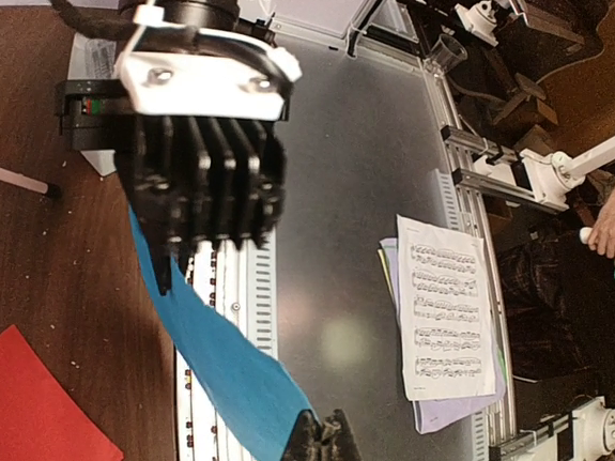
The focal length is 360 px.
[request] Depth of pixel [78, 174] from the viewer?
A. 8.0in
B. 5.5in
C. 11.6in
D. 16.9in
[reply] D
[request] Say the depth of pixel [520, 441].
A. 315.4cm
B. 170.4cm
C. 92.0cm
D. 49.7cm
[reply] D
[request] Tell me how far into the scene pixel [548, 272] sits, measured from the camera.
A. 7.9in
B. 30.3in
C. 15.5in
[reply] B
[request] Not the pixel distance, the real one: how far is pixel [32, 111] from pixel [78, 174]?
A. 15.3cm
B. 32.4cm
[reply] A
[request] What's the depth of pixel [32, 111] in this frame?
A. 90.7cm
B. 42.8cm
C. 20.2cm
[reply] B
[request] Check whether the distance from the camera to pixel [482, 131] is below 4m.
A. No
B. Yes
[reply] B
